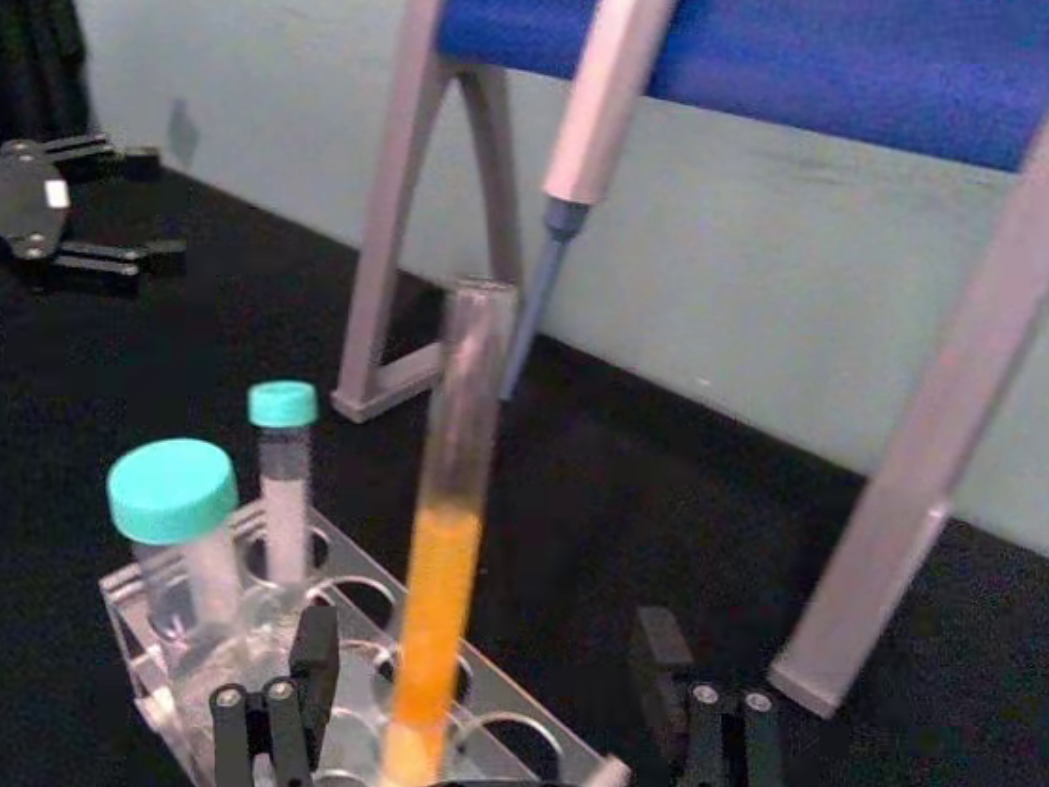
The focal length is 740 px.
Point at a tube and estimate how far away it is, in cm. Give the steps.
Location: (445, 565)
Endpoints: (411, 531), (480, 541)
Span in the image = √((480 − 411)² + (541 − 531)²) = 70 px
Real span ≈ 2.0 cm
Distance from the camera = focal length × real span / span in the image = 740 × 2.0 / 70 = 21.1 cm
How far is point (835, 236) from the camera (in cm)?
38.7
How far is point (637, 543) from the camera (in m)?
0.370
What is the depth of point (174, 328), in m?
0.526
